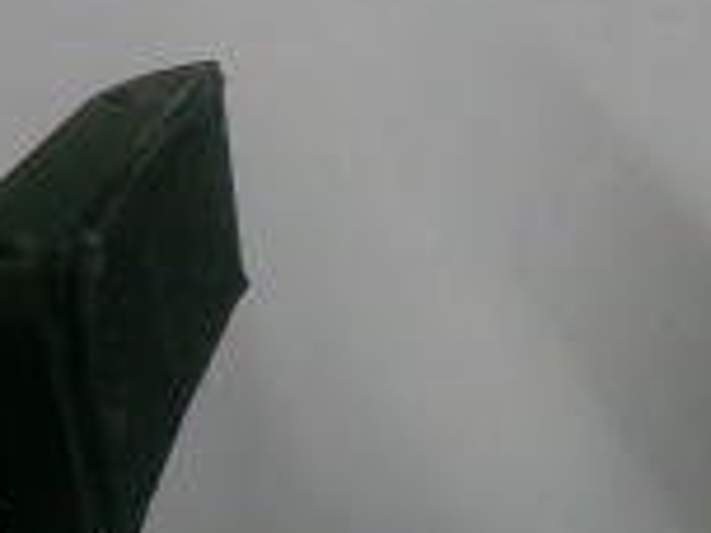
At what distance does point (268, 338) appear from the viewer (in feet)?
0.524

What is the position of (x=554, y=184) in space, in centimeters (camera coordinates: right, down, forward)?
(3.1, -1.3, 15.5)

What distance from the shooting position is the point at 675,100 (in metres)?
0.153

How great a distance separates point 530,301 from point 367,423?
0.029 meters

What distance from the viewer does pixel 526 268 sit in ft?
0.496

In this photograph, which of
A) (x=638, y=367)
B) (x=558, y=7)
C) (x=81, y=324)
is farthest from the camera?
(x=558, y=7)

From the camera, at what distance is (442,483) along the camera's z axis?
0.144m

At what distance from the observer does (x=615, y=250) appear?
148 mm

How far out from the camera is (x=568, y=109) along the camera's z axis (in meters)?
0.158

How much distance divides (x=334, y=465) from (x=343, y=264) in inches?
1.19

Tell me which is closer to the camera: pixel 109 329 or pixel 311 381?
pixel 109 329

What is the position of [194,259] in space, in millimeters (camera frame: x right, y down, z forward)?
(-14, -1, 96)

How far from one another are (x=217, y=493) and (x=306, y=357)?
22 mm

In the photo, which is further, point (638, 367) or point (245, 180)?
point (245, 180)

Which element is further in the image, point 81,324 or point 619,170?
point 619,170

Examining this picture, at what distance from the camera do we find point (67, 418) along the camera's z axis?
0.077 m

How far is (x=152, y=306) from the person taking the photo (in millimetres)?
87

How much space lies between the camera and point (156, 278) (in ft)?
0.287

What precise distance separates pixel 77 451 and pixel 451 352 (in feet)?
0.260

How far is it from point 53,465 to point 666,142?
0.346ft

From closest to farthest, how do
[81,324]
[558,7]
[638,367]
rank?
1. [81,324]
2. [638,367]
3. [558,7]

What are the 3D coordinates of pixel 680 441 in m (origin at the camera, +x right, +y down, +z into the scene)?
(0.044, 0.024, 0.135)

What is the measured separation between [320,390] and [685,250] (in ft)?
0.188
